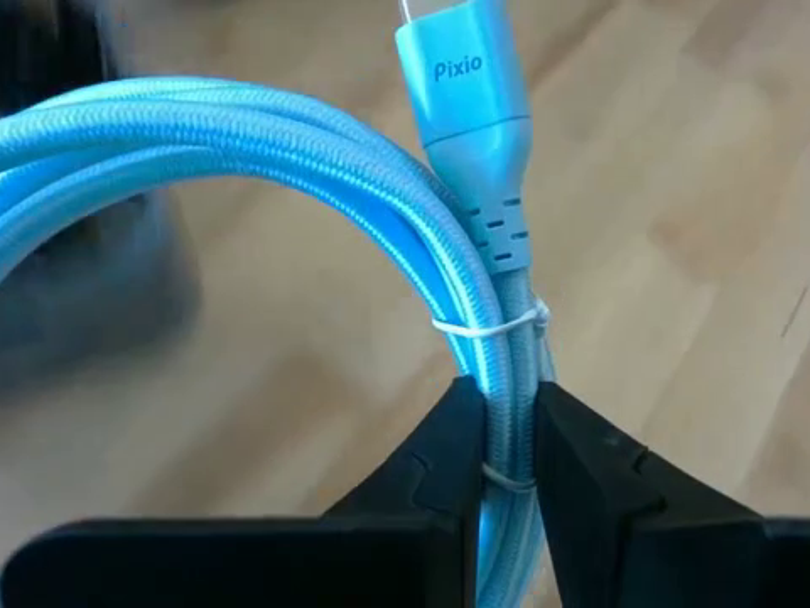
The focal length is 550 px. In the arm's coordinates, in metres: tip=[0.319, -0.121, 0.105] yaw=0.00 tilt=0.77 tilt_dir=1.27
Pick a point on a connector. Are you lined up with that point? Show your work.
Connector: at (454, 41)
Going straight down, the gripper lands at: (507, 405)
Error right in the image ~ -0.021 m
Error up in the image ~ 0.050 m
Image right, in the arm's axes = (cos(yaw), sin(yaw)) = (cos(0.00), sin(0.00)) = (1.000, 0.000)
Image up, in the arm's axes = (-sin(yaw), cos(yaw)) = (0.000, 1.000)
Move = error right * image right + error up * image up = -0.021 * (1.000, 0.000) + 0.050 * (0.000, 1.000) = (-0.021, 0.050) m
Target = tip + move = (0.319, -0.121) + (-0.021, 0.050) = (0.298, -0.071) m
Distance to move = sqrt((-0.021)**2 + 0.050**2) = 0.054 m
Lined up (within 0.02 m)? 0.054 >= 0.02, so no
